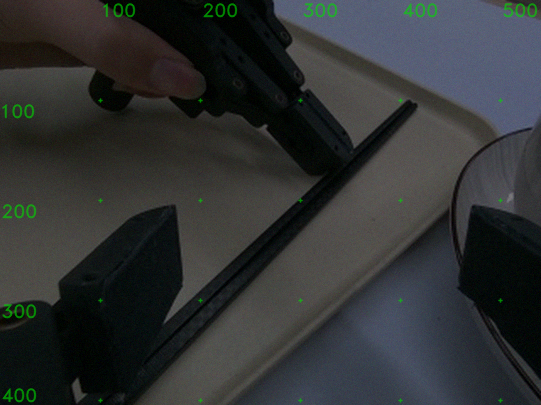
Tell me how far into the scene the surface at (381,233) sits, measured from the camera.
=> The surface at (381,233) is at a depth of 0.167 meters.
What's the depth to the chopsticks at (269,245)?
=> The depth of the chopsticks at (269,245) is 0.162 meters.
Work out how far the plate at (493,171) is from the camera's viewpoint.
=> The estimated depth of the plate at (493,171) from the camera is 0.161 meters.
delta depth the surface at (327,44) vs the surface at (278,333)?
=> From the camera, the surface at (327,44) is more distant than the surface at (278,333) by 0.144 meters.
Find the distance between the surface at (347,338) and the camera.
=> The distance between the lens and the surface at (347,338) is 0.139 meters.
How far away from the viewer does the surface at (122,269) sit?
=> The estimated depth of the surface at (122,269) from the camera is 0.069 meters.
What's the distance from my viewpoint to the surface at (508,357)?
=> The camera's distance to the surface at (508,357) comes out to 0.089 meters.
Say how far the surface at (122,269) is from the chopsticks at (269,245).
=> Measured point to point, the surface at (122,269) and the chopsticks at (269,245) are 0.097 meters apart.
